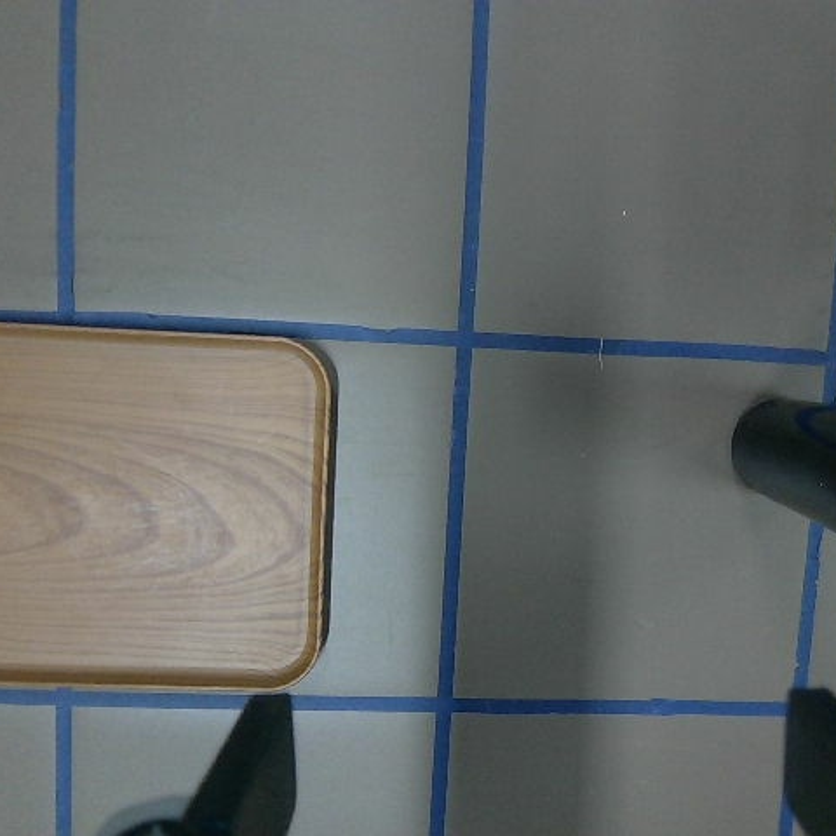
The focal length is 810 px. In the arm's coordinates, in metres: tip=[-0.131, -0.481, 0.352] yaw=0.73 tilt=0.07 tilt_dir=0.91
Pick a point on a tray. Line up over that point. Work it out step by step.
Tray: pixel (121, 486)
Going straight down, the gripper lands at: (451, 459)
Offset right in the picture ≈ -0.207 m
Offset up in the picture ≈ -0.014 m
Picture right, in the arm's axes = (cos(yaw), sin(yaw)) = (cos(0.73), sin(0.73)) = (0.745, 0.667)
Picture up, in the arm's axes = (-sin(yaw), cos(yaw)) = (-0.667, 0.745)
Move = offset right × picture right + offset up × picture up = -0.207 × (0.745, 0.667) + (-0.014) × (-0.667, 0.745) = (-0.145, -0.148) m
Goal = tip + move = (-0.131, -0.481) + (-0.145, -0.148) = (-0.276, -0.629) m
Length of the move = √((-0.145)² + (-0.148)²) = 0.207 m
Lined up already (within 0.02 m)? 0.207 ≥ 0.02, so no
